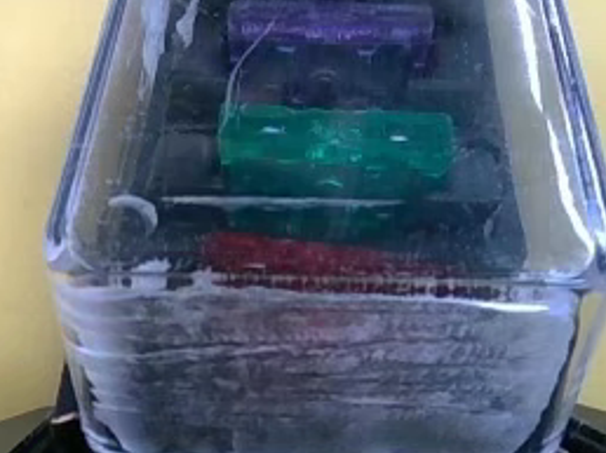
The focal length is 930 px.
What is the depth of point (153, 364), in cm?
6.9
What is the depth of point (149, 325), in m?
0.067
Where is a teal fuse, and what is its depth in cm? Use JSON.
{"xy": [330, 153], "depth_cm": 7.6}
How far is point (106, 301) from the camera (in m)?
0.065
